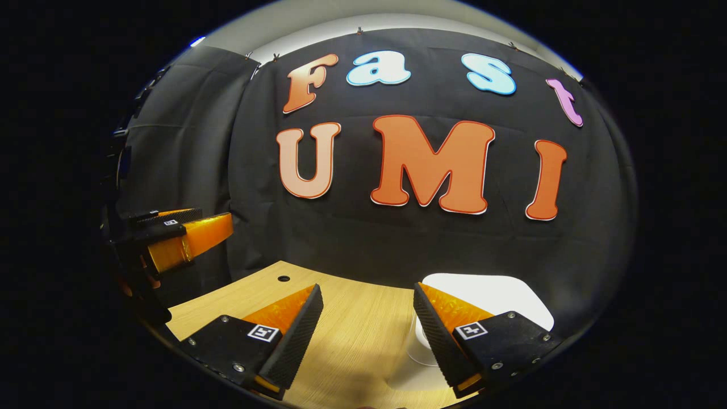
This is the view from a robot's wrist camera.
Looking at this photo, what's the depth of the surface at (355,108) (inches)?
19.3

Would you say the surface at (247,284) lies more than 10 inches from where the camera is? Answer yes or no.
yes

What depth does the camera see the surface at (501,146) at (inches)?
15.1

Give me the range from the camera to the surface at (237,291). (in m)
0.513

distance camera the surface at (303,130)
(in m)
0.575

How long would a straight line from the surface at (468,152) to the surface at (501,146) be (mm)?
117

